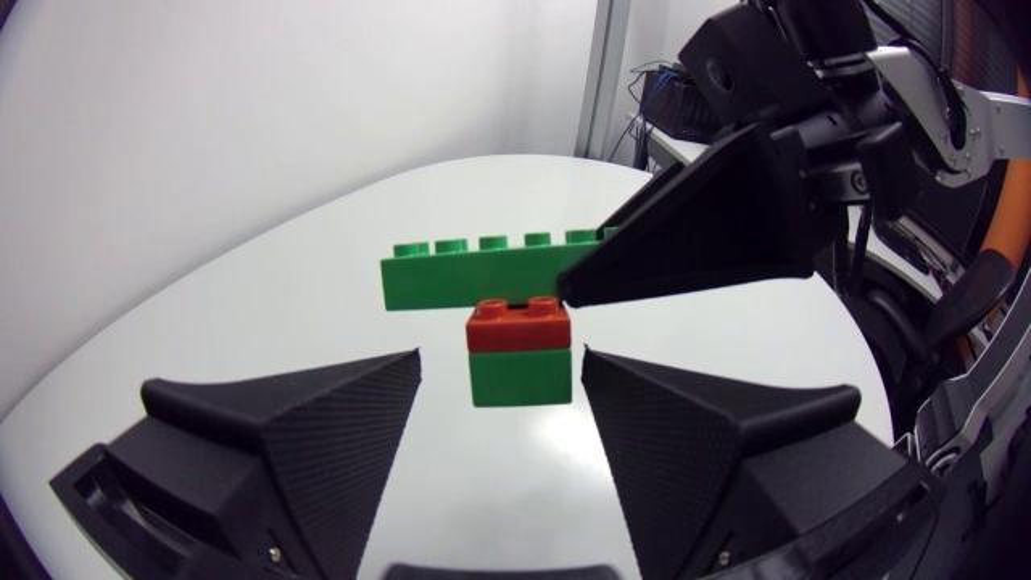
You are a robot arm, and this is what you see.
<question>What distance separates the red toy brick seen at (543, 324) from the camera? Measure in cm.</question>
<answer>10.4 centimeters.</answer>
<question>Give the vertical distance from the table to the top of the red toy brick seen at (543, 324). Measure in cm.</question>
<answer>22.0 centimeters.</answer>
